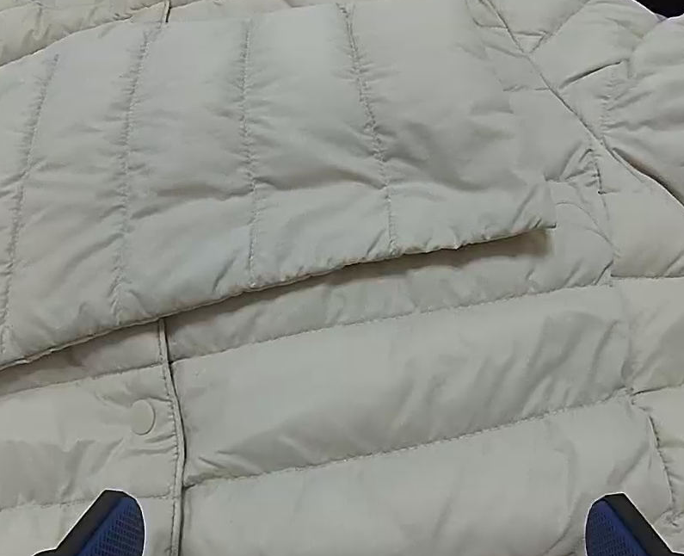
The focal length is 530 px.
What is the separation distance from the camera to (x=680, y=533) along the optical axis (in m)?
0.112

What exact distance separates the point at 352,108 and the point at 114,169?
2.98 inches

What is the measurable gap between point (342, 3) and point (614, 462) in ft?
0.606

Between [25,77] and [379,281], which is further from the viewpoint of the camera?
[25,77]

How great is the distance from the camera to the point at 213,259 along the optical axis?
141mm

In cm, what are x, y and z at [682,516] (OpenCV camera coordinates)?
(9.6, 6.5, 11.5)

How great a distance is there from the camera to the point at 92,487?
0.422 ft

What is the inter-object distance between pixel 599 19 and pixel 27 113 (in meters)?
0.235

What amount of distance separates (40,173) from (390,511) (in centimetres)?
15.0

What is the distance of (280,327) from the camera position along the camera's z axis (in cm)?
14.5

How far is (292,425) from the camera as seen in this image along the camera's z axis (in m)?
0.131

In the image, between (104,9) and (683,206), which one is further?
(104,9)

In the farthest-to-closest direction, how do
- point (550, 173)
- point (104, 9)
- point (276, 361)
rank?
point (104, 9)
point (550, 173)
point (276, 361)

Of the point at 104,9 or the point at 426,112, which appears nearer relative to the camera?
the point at 426,112

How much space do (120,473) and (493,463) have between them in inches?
3.97

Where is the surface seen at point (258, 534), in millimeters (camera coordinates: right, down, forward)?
(-21, 62, 117)

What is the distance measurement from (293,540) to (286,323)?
5.8 centimetres

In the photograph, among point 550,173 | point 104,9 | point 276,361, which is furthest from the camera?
point 104,9

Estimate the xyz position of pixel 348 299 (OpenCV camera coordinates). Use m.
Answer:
(0.002, 0.006, 0.146)

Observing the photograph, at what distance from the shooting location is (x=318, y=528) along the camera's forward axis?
11.7 centimetres

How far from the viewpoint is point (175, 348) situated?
14.6 centimetres

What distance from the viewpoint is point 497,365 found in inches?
5.35

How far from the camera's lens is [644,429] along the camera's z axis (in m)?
0.128
